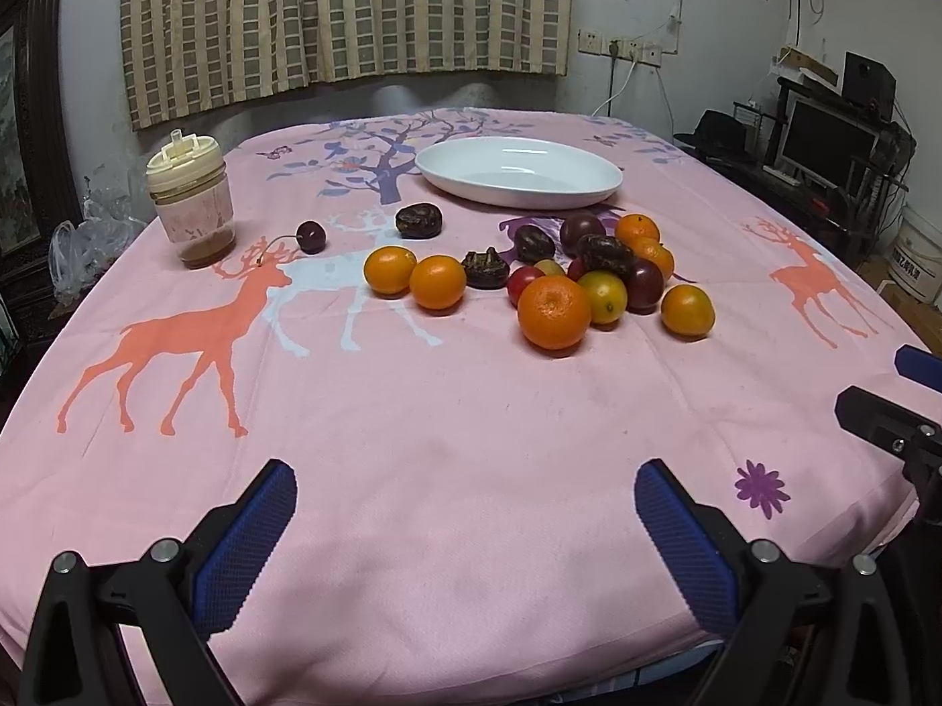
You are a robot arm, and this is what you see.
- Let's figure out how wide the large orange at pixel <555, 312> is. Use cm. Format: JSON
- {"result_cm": 4}
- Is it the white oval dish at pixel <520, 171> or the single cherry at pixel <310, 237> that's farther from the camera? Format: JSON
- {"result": "white oval dish"}
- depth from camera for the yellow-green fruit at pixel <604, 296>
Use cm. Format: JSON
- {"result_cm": 25}
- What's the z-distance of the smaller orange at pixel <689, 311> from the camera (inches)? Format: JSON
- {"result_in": 10}
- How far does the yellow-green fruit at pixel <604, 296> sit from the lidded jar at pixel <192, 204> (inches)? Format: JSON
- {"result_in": 14}
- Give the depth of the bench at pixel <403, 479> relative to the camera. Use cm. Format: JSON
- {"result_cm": 18}
